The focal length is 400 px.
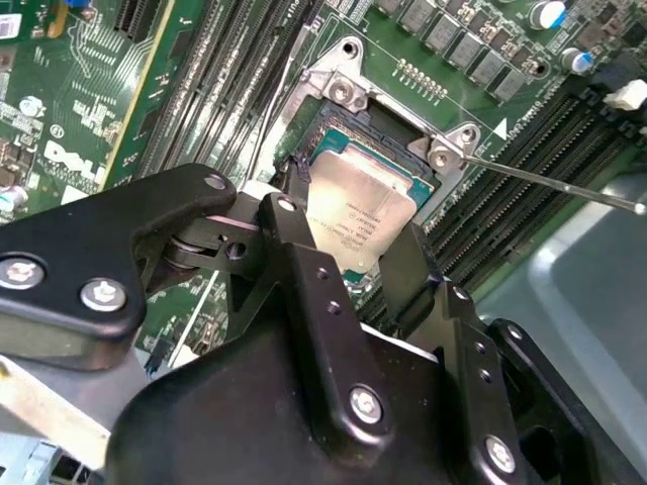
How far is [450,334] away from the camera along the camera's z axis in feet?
0.330

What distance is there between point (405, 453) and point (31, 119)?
179mm

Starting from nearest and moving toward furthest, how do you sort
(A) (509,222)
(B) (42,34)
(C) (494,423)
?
(C) (494,423) < (B) (42,34) < (A) (509,222)

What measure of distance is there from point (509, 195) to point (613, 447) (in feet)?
0.330

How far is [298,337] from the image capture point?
7.5cm

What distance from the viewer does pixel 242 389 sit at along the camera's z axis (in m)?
0.064

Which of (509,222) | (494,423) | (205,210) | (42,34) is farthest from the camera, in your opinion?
(509,222)

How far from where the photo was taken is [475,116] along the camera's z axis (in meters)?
0.152

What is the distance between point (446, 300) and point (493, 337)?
1.7 centimetres

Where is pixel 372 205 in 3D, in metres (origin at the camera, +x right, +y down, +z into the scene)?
(0.019, -0.013, 0.152)

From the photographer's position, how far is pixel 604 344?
0.457ft

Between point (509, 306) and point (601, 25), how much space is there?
0.378 feet

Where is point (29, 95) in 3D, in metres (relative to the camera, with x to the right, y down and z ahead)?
(-0.113, -0.056, 0.153)

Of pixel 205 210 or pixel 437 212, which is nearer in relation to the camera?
pixel 205 210

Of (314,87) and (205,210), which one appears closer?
(205,210)

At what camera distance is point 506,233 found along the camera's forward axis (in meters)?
0.179

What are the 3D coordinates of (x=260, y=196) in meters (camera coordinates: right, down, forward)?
(-0.019, -0.013, 0.123)

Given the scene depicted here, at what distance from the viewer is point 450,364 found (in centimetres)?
9.1

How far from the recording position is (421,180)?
153 mm

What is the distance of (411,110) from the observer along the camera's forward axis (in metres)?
0.152

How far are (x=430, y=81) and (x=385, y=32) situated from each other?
0.078 feet

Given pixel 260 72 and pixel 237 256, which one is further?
pixel 260 72

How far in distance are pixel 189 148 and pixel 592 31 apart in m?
0.151
